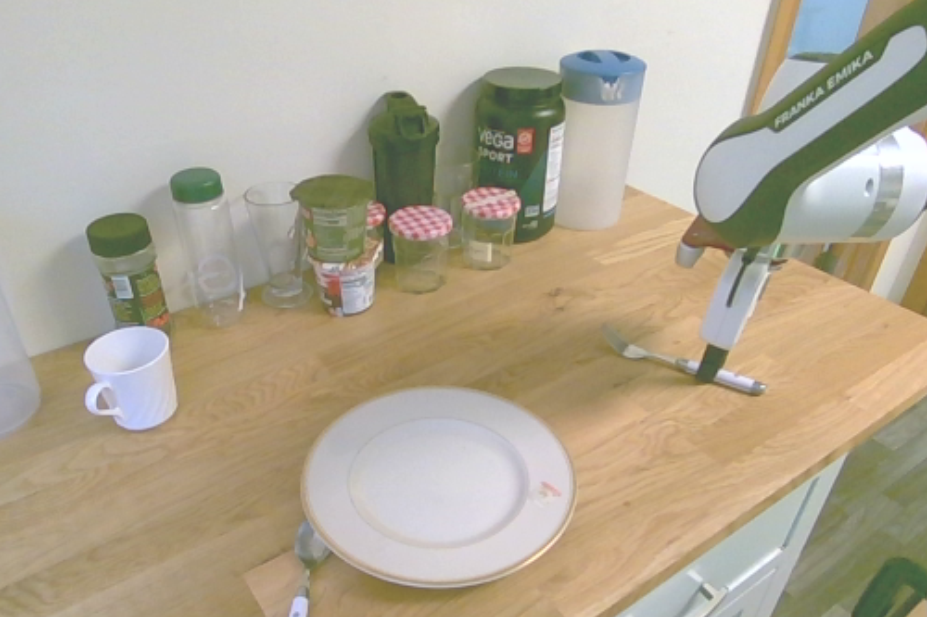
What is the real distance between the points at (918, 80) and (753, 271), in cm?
26.7
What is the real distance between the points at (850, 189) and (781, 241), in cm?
5.8
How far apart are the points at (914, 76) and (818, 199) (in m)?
0.131
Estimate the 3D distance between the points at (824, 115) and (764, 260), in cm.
23.1
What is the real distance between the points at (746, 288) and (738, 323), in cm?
3.4
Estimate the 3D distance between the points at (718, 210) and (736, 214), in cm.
1.7
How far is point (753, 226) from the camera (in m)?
0.556
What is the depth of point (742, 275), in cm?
65.8
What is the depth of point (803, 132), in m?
0.498
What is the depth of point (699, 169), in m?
0.595
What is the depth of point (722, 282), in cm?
67.5
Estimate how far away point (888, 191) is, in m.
0.552
